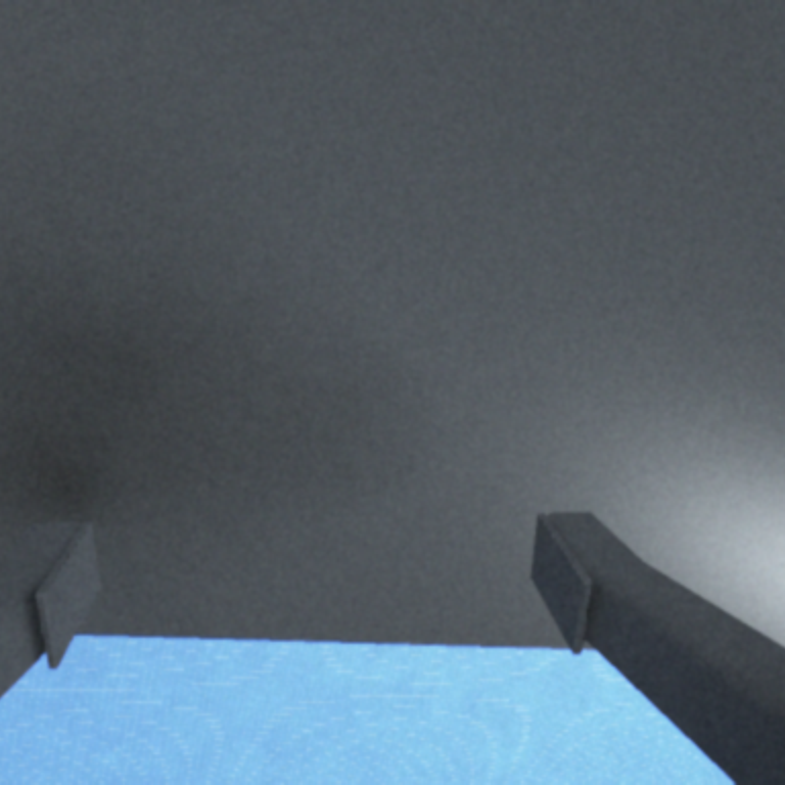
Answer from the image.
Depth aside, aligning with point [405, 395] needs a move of 0.8 in right and 0.7 in up.
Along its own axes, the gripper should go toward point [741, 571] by 5.2 in right and 2.0 in down.
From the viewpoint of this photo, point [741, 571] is 7.9 in away.
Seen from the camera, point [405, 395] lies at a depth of 6.0 in.
